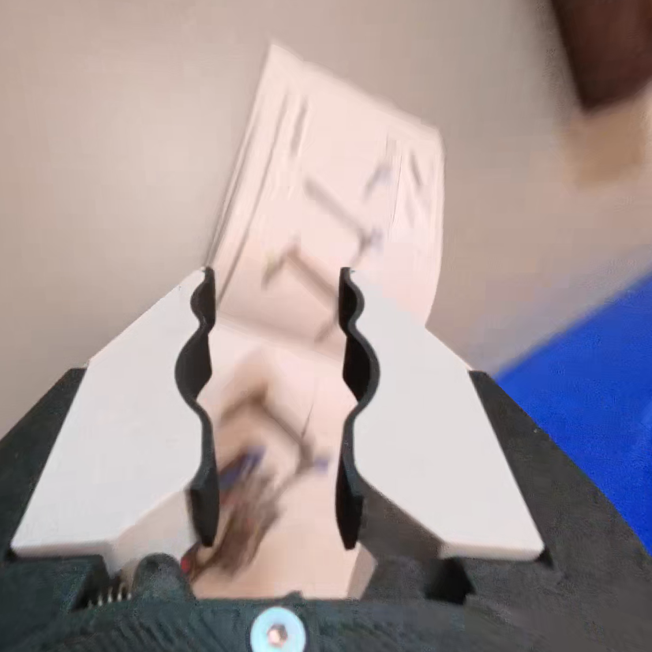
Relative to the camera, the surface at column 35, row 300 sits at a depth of 17 cm.
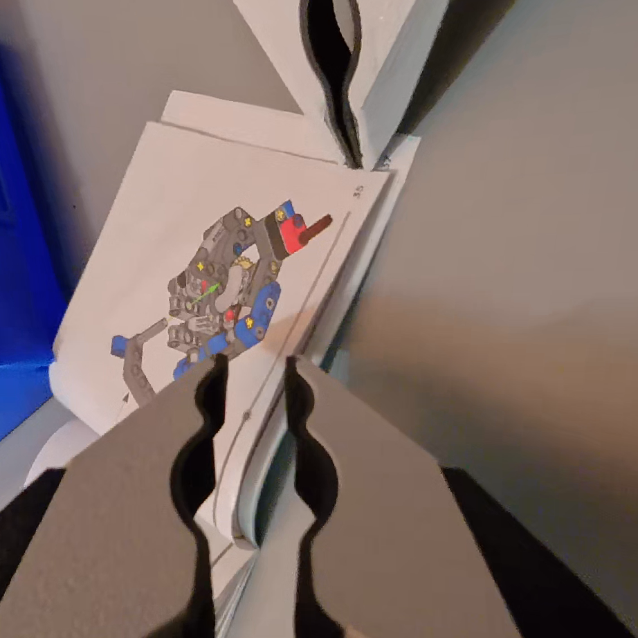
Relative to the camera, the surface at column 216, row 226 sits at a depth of 19 cm.
